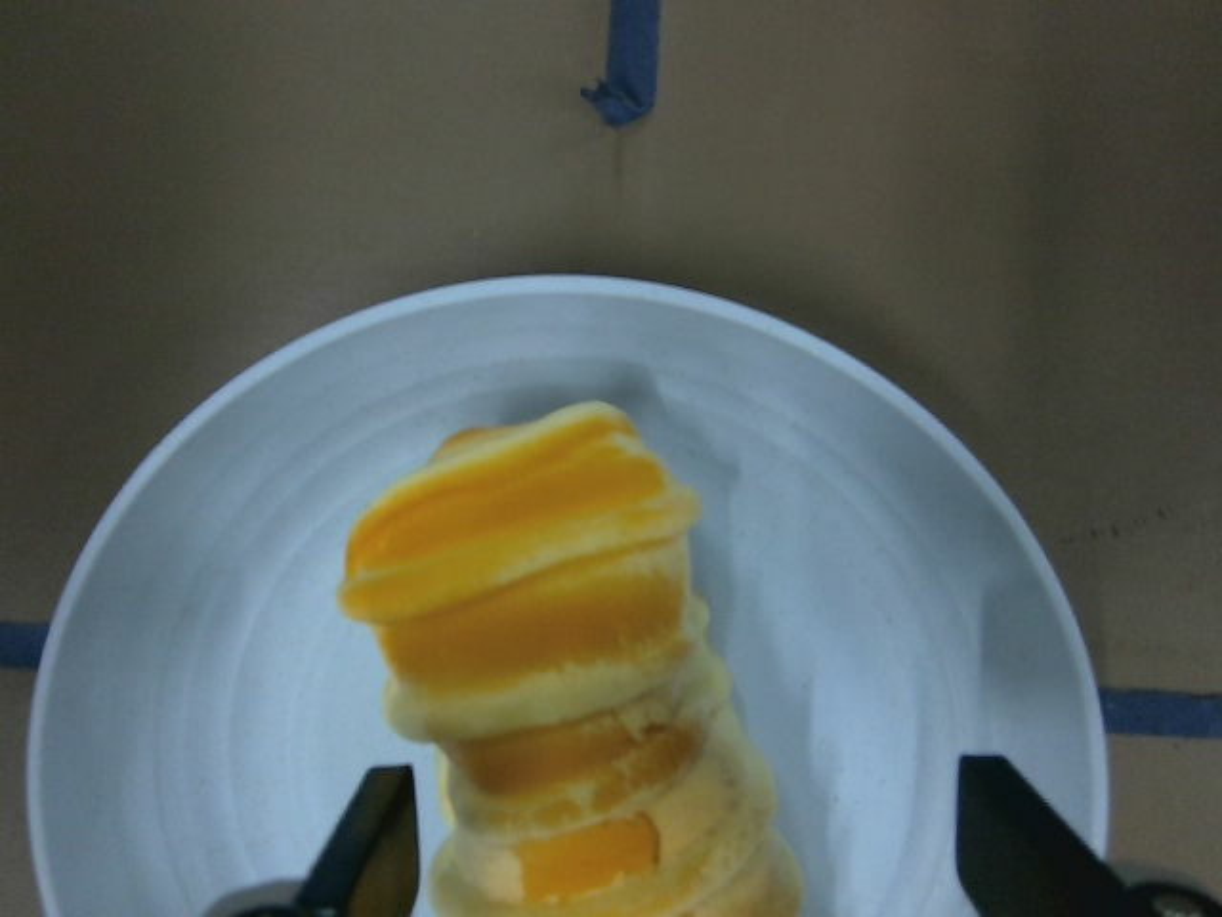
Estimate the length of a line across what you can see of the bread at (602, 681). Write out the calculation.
Real span ≈ 5.5 cm
Opposite edges: (406, 737), (713, 651)
Apparent span = √((713 − 406)² + (737 − 651)²) = 319 px
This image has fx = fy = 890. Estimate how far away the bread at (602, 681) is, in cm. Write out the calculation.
Depth = focal length × real span ÷ apparent span = 890 × 5.5 ÷ 319 = 15.3 cm
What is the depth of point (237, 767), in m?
0.190
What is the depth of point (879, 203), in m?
0.177
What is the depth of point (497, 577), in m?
0.140
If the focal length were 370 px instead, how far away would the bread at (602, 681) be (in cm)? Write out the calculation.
Depth = focal length × real span ÷ apparent span = 370 × 5.5 ÷ 319 = 6.4 cm
